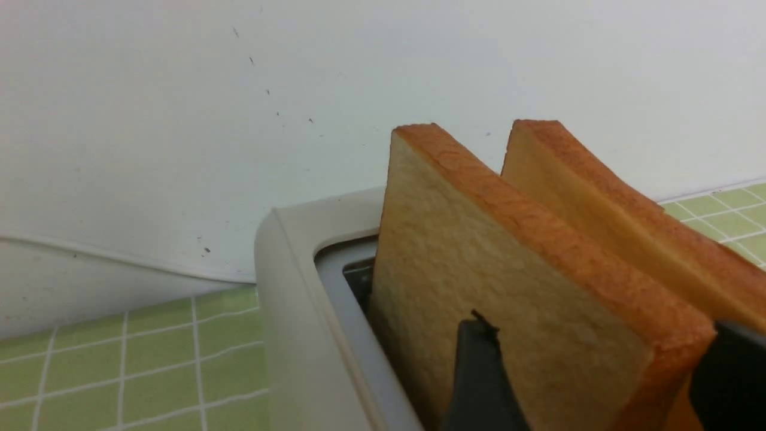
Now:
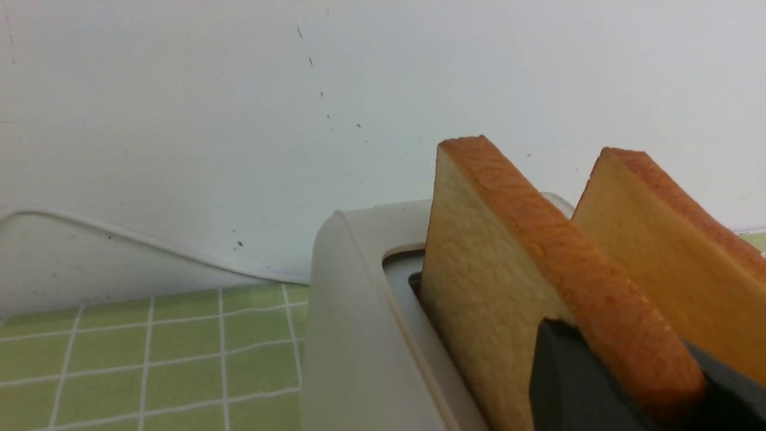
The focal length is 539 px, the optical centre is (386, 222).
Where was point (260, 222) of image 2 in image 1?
[224, 227]
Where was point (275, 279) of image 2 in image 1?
[247, 282]
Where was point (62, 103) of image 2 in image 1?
[9, 128]
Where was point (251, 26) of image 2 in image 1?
[188, 34]
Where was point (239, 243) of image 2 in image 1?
[206, 249]
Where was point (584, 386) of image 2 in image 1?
on the gripper
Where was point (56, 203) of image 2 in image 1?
[16, 228]
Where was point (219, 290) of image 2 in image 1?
[192, 298]
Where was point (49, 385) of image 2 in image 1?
[28, 407]
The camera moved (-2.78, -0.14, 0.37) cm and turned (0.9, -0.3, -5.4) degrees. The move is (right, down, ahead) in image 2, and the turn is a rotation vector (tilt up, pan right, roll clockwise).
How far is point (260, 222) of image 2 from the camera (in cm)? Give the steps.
In image 1: (224, 227)
Lens distortion: small
Without the rotation = (224, 227) rotated by (-0.9, 0.3, 5.4) degrees = (227, 220)
Disparity in x = 227 - 260 = -33 px
Pixels from centre = 227 - 386 = -159 px
Depth = (focal length * move right - pixels from centre * move ahead) / disparity = (539 * (-2.78) - (-159) * 0.37) / (-33) = (-1498.42 - (-58.83)) / (-33) = -1439.59 / (-33) = 43.6 cm
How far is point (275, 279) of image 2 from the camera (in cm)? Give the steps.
In image 1: (247, 282)
Lens distortion: small
Without the rotation = (247, 282) rotated by (-0.9, 0.3, 5.4) degrees = (244, 277)
Disparity in x = 244 - 275 = -31 px
Pixels from centre = 244 - 386 = -142 px
Depth = (focal length * move right - pixels from centre * move ahead) / disparity = (539 * (-2.78) - (-142) * 0.37) / (-31) = (-1498.42 - (-52.54)) / (-31) = -1445.88 / (-31) = 46.6 cm
